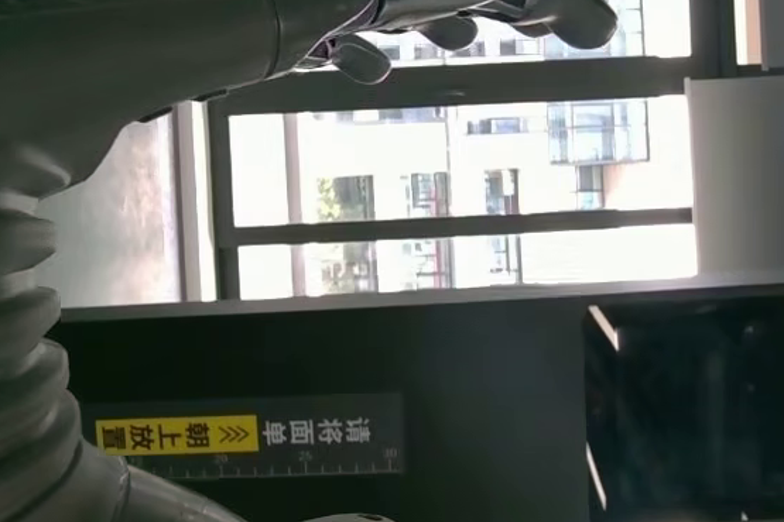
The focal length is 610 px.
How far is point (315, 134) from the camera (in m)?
2.037
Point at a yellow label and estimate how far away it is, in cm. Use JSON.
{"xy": [137, 435], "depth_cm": 30.7}
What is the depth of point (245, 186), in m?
2.016
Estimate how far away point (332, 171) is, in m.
2.033
